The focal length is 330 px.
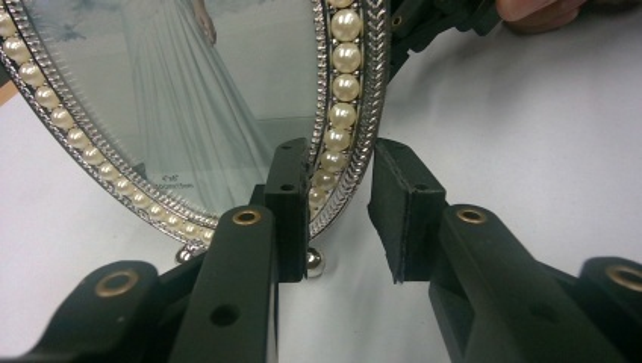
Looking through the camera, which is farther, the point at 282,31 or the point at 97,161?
the point at 97,161

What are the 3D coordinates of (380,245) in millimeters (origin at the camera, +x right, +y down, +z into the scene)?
(25, 27, 137)

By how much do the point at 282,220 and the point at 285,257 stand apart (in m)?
0.01

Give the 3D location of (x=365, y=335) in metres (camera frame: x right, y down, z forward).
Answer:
(0.016, 0.056, 0.119)

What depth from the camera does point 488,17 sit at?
0.467 feet

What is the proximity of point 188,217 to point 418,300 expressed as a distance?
9.6 cm

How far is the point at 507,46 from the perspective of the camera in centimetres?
19.1

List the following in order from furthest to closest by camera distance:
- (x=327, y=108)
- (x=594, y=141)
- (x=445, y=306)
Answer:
1. (x=594, y=141)
2. (x=327, y=108)
3. (x=445, y=306)

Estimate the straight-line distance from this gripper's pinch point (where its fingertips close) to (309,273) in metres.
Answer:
0.05

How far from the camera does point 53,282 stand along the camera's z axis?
0.537ft

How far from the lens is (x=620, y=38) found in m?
0.17

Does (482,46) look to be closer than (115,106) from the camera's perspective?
No

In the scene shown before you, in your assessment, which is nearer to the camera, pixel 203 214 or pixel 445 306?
pixel 445 306

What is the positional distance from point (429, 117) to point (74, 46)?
15.4 centimetres

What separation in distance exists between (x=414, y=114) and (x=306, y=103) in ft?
0.30

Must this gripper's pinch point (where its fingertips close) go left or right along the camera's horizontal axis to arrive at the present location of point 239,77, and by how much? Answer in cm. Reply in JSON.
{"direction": "left", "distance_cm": 3.0}

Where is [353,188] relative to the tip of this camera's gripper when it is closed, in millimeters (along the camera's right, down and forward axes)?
(6, 7, 0)

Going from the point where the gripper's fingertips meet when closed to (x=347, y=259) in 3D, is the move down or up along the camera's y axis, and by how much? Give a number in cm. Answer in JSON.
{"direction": "down", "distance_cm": 3.7}

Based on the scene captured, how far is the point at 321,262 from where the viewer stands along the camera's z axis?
0.13m

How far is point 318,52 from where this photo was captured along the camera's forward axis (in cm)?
9.6

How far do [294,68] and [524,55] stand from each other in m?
0.15

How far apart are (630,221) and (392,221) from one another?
101 millimetres

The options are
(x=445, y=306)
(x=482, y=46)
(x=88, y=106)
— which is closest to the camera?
(x=445, y=306)

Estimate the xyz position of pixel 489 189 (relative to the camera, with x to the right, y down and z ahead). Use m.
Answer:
(0.072, 0.003, 0.141)

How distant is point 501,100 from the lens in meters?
0.17

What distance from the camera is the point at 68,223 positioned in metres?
0.18

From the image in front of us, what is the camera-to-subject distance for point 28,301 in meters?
0.16
